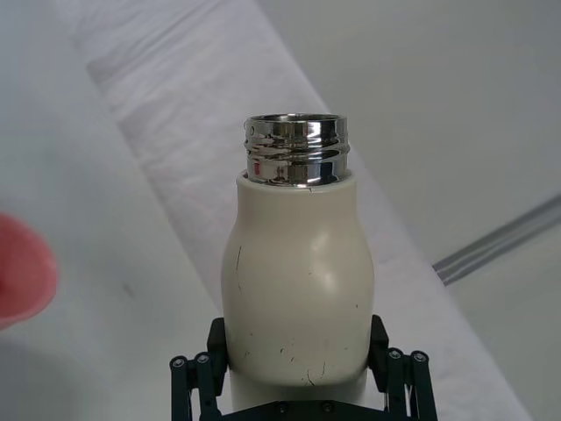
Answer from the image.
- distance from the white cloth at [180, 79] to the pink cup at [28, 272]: 51 cm.
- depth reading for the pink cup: 20 cm.
